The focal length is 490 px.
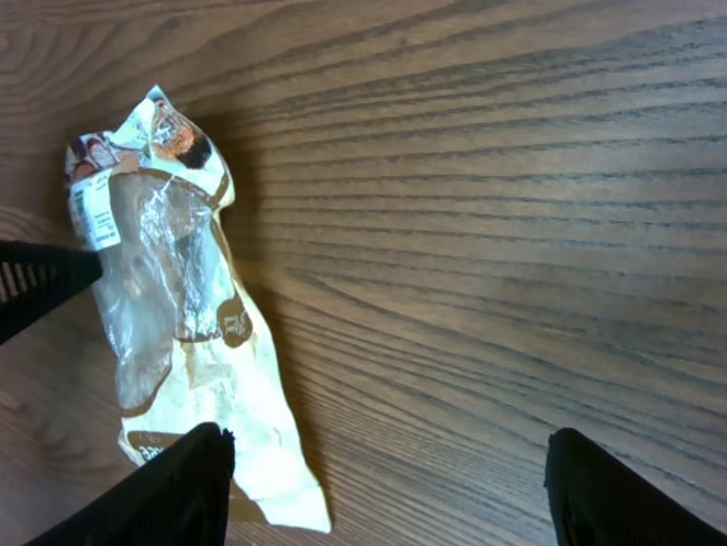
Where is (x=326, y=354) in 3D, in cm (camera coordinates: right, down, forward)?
(-1.7, 3.8, 23.3)

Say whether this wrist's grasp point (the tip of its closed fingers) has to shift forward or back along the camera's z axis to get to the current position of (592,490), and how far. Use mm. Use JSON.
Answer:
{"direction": "back", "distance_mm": 23}

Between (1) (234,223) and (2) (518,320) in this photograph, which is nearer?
(2) (518,320)

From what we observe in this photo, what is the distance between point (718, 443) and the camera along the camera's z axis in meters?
0.148

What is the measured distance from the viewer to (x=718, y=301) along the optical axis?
0.470 ft

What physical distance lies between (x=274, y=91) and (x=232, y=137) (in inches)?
1.37

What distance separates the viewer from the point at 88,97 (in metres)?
0.316

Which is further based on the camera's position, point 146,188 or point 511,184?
point 146,188

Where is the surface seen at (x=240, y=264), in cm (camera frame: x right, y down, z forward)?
(-6.3, -0.4, 25.9)

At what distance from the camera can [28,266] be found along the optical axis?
10.27 inches

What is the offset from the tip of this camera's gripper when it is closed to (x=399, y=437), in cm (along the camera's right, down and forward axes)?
(0.9, 3.8, 12.2)

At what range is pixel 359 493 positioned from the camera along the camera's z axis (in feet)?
0.765

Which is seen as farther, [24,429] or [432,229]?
[24,429]

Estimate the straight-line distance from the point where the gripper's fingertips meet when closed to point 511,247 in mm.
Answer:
105

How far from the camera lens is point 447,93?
0.606 feet

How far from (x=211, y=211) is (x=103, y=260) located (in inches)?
3.63

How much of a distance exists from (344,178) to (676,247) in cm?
13.1

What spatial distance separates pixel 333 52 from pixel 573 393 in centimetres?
16.8

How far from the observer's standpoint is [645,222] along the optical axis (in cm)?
15.2

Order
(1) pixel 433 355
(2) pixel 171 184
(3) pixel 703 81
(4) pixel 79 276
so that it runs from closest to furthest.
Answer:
(3) pixel 703 81
(1) pixel 433 355
(2) pixel 171 184
(4) pixel 79 276

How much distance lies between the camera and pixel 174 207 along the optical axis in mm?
244

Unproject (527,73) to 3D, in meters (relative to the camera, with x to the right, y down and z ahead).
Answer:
(0.058, -0.070, 0.167)

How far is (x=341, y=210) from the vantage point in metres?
0.219

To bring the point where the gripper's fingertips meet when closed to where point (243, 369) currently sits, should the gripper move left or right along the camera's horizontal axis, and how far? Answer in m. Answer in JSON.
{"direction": "left", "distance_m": 0.065}

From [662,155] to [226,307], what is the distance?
0.631ft

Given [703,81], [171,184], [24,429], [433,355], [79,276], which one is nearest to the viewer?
[703,81]

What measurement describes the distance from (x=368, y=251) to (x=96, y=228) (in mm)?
165
